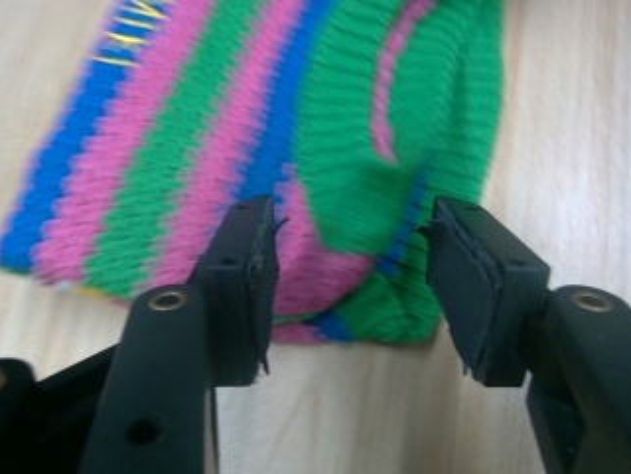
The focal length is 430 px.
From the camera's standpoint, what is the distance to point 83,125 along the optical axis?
6.33 inches

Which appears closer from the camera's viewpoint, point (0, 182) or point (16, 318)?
point (16, 318)

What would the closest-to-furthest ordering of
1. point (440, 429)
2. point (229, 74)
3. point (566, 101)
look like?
1. point (440, 429)
2. point (566, 101)
3. point (229, 74)

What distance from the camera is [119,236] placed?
0.137 metres

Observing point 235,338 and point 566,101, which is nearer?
point 235,338

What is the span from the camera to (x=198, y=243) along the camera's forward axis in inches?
4.79

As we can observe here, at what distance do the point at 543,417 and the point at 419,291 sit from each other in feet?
0.154

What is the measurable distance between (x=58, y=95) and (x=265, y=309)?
0.509ft

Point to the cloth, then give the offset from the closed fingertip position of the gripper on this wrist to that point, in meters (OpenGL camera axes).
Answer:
(202, 129), offset (-0.050, 0.039, -0.036)

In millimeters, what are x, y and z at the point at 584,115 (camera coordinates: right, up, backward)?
(82, 37, -128)

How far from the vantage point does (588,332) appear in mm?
62

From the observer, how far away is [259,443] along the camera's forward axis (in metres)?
0.112

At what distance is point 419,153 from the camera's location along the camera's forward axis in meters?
0.129

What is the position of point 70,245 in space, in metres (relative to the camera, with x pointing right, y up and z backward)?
(-0.080, -0.003, -0.140)

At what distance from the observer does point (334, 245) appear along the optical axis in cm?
12.1

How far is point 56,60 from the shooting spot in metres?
0.189

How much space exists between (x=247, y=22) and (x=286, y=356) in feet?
0.406

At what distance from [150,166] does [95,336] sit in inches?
2.26
